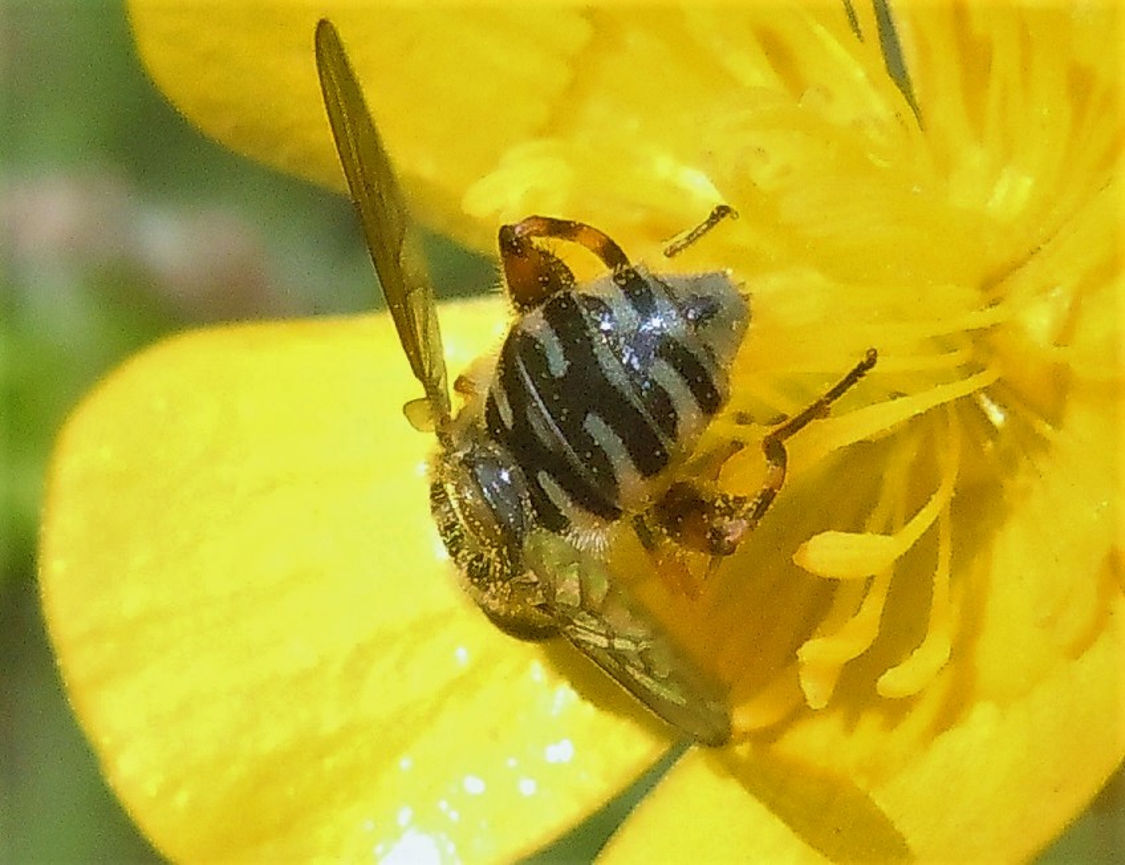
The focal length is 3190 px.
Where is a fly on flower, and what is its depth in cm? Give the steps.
Pixel: (571, 423)
Endpoints: (332, 25), (730, 736)
Size in pixels = √((730 − 332)² + (736 − 25)²) = 815 px
Actual size ≈ 1.1 cm
Depth = focal length × actual size ÷ size in pixels = 3190 × 1.1 ÷ 815 = 4.3 cm
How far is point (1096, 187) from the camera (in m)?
0.05
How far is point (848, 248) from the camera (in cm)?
4.9
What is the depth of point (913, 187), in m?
0.05
